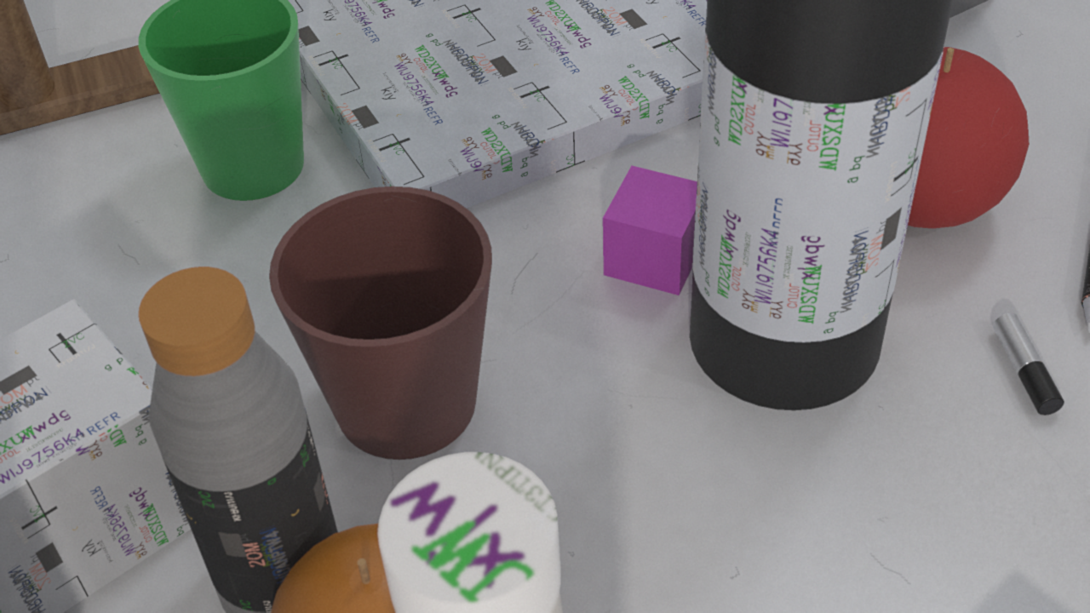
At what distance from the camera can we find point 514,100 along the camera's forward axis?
2.102ft

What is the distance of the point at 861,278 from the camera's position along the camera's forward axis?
1.622 feet

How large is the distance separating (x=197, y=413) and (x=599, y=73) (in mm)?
308

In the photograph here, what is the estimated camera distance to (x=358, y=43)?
2.210ft

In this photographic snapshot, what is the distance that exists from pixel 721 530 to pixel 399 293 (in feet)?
0.499

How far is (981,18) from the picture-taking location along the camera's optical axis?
703mm

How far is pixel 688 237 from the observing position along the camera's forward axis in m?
0.572

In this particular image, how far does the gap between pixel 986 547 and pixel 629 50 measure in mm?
286

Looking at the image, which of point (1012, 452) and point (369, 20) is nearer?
point (1012, 452)

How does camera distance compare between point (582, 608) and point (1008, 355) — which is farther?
point (1008, 355)

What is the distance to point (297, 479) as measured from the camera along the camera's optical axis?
17.24 inches

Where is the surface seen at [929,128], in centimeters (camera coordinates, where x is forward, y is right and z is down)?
(55.6, 15.0, -6.9)

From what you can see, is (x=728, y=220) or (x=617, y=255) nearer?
(x=728, y=220)

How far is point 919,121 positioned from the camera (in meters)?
0.454

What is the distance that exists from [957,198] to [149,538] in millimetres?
335

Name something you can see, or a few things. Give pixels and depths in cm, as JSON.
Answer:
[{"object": "cup", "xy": [387, 292], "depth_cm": 54.7}, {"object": "battery", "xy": [1028, 364], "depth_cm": 54.0}]

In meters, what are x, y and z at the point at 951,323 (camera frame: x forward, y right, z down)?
(0.569, 0.163, 0.007)

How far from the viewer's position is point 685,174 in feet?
2.083
